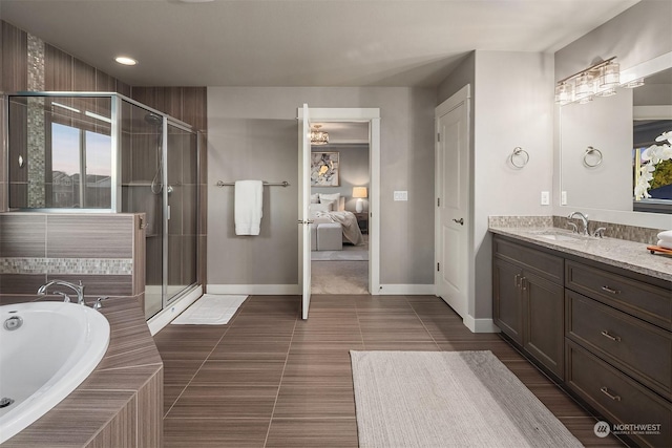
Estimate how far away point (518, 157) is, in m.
3.28
